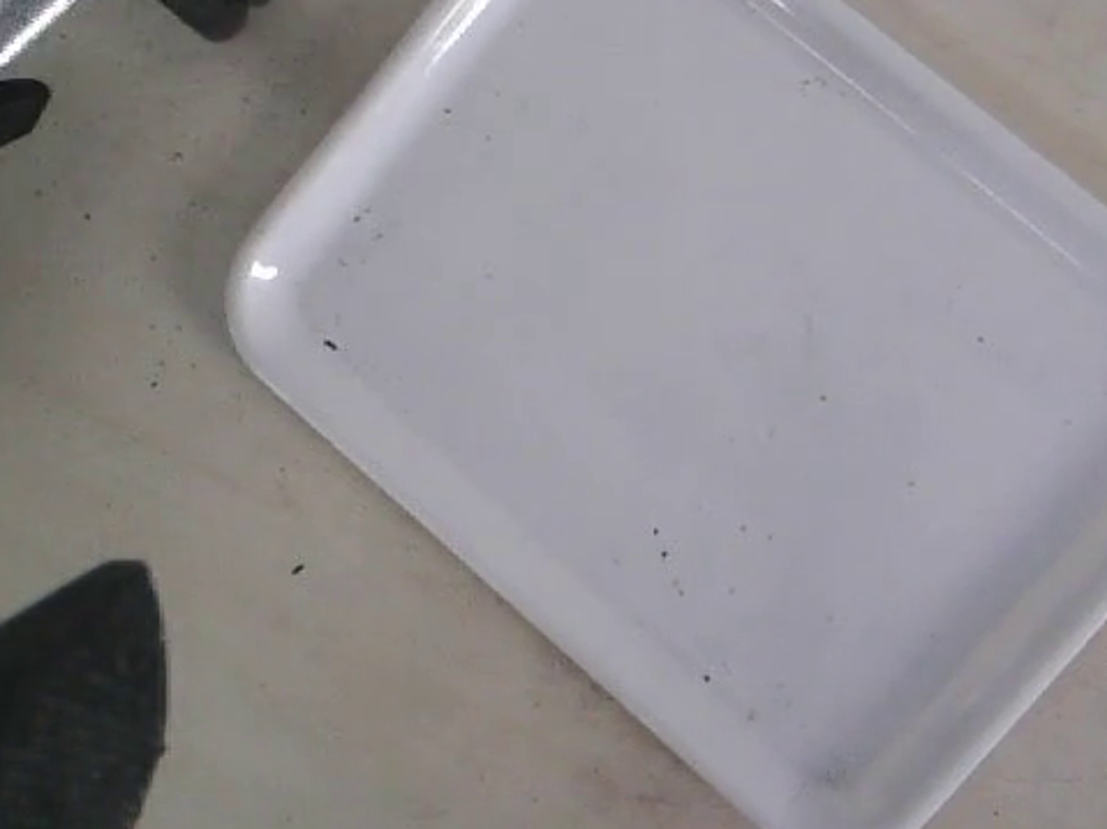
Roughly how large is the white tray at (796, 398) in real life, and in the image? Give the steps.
True span: about 25.7 cm
Edges: (389, 61), (1085, 641)
Apparent span = sqrt((1085 - 389)^2 + (641 - 61)^2) = 906 px
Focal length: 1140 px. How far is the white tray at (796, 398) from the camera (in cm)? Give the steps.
Distance = focal length * true span / apparent span = 1140 * 25.7 / 906 = 32.3 cm
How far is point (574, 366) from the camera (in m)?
0.340
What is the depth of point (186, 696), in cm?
35.7
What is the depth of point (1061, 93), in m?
0.322
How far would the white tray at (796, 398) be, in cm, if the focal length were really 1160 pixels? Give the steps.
Distance = focal length * true span / apparent span = 1160 * 25.7 / 906 = 32.9 cm
